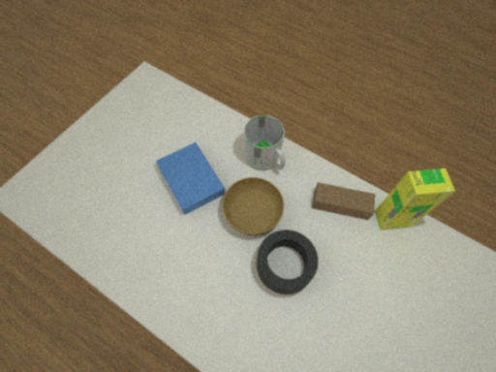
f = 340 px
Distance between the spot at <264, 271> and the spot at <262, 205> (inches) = 6.2
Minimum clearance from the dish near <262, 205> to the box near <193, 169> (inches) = 0.4
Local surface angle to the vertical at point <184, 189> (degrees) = 90
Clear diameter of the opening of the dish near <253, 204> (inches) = 4.8
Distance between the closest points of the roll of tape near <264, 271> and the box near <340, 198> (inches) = 3.2
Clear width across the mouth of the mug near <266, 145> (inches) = 3.2
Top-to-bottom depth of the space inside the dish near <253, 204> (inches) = 1.3
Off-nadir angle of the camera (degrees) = 27
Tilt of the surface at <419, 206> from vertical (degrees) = 0
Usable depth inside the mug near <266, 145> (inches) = 3.5
